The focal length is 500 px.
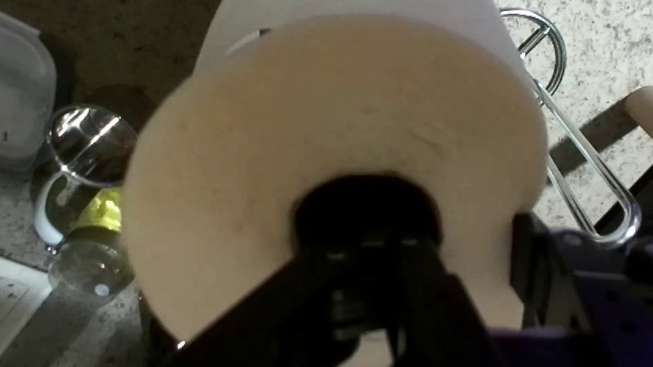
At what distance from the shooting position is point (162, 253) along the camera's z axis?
14.5 centimetres

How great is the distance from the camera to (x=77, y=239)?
55.2cm

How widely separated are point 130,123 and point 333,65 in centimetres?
53.9

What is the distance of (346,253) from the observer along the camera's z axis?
0.389ft

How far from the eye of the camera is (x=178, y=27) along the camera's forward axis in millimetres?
566

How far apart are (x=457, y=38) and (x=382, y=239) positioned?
0.174 ft

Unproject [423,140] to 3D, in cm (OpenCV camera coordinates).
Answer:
(2.6, -1.1, 13.0)

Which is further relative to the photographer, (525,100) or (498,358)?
(525,100)

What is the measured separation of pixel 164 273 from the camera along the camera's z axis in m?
0.15

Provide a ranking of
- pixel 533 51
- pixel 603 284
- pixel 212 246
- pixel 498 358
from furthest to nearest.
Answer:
1. pixel 533 51
2. pixel 212 246
3. pixel 603 284
4. pixel 498 358

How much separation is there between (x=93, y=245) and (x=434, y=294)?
523mm

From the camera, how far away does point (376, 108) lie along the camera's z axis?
0.415ft

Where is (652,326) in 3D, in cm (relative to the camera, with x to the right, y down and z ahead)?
(5.9, 2.6, 8.8)

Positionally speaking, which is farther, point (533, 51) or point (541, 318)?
point (533, 51)

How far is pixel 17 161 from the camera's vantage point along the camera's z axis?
0.66 m

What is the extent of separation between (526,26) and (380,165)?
1.576 feet

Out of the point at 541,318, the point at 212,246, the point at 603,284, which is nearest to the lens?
the point at 603,284

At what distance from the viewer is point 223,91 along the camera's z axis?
0.12 meters

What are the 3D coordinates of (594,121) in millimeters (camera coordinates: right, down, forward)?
(326, -75, 589)

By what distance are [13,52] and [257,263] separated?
0.58m

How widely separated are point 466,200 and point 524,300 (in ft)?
0.10

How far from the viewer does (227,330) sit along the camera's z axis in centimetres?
9.6

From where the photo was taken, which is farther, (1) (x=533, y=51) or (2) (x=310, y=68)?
(1) (x=533, y=51)
